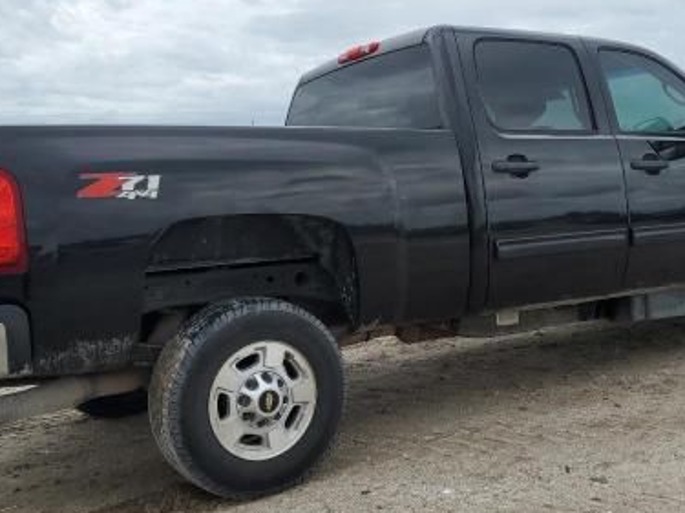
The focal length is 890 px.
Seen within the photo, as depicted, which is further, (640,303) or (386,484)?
(640,303)

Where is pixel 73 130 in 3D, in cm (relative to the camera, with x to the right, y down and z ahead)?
(-97, -46, 331)

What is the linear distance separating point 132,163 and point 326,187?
2.63 feet

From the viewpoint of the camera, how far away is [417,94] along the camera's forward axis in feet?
14.4

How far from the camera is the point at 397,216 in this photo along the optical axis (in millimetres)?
3875

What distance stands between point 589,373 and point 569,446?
1423mm

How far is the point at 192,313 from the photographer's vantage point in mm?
3760

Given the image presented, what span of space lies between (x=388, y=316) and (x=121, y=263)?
4.02 feet

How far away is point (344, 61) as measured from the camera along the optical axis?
504 centimetres

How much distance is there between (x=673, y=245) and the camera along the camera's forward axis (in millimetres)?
4821

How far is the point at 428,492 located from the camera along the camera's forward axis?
346 centimetres

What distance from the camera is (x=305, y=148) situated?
3.71 meters

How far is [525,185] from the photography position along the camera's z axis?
4.26 metres

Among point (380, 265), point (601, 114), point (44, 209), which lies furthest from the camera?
point (601, 114)

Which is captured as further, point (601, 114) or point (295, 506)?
point (601, 114)

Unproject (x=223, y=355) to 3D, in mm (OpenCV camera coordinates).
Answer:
(-451, 376, 3420)

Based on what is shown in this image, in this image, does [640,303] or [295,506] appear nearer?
[295,506]

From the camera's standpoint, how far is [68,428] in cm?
495

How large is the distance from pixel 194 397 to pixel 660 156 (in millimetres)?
2950

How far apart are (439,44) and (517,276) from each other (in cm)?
119

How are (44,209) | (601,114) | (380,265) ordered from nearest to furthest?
(44,209), (380,265), (601,114)

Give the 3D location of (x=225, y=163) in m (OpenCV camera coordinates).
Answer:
(-0.46, -0.37, 3.54)

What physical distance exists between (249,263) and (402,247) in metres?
0.67
